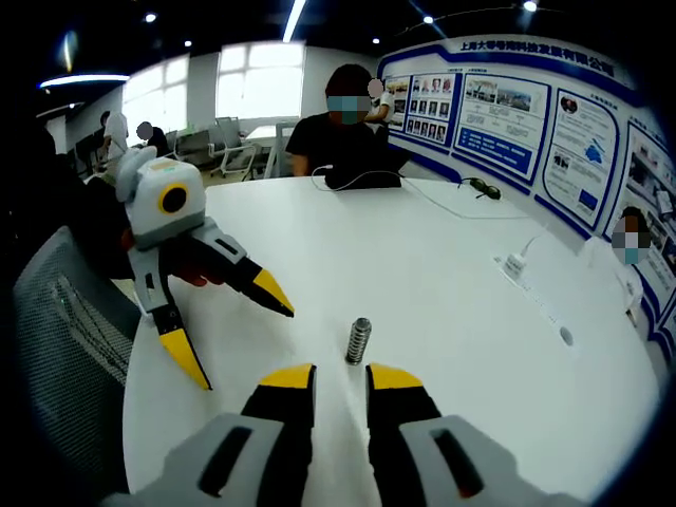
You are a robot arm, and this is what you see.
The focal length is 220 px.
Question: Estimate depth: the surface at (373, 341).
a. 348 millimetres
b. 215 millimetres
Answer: b

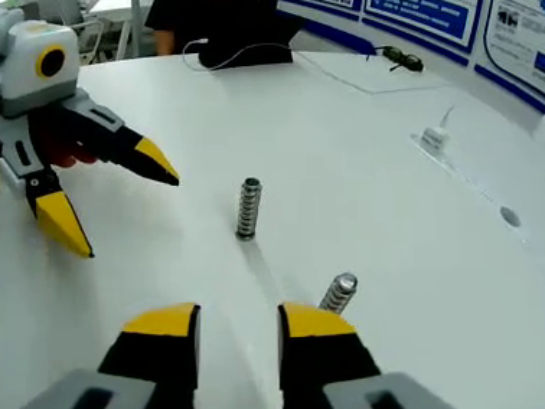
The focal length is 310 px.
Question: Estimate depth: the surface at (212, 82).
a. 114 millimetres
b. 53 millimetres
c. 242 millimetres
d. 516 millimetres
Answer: d

